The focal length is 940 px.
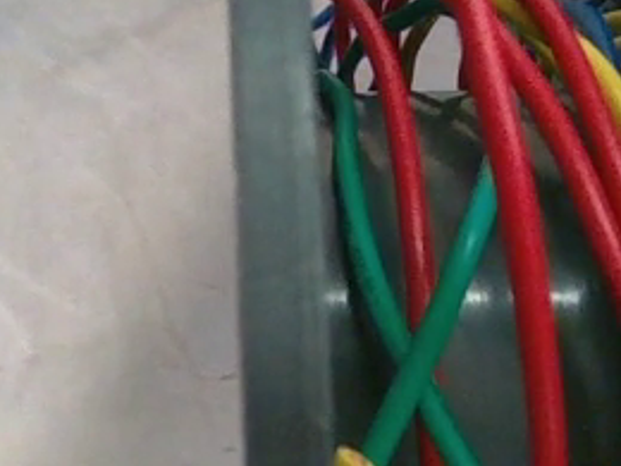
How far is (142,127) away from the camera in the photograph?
27.9 cm

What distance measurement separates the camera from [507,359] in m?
0.105

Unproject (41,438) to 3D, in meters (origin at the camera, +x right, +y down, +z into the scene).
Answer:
(-0.077, 0.059, 0.264)

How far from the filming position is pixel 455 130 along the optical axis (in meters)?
0.116

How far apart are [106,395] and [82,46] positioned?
10.1 centimetres

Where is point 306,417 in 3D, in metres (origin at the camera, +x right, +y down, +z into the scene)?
(0.000, 0.009, 0.043)

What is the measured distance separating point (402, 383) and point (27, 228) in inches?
7.85

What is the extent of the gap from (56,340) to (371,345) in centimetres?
18.5

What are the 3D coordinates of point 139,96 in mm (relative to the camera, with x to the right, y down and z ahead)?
(-50, -39, 280)

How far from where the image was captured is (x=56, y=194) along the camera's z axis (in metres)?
0.272

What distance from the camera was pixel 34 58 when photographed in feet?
0.900

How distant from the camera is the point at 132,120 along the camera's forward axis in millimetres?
279

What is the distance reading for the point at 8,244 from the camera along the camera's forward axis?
26.7cm

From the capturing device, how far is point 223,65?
0.286 m

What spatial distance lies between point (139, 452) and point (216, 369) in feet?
0.109

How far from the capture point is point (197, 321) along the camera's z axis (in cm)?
27.8
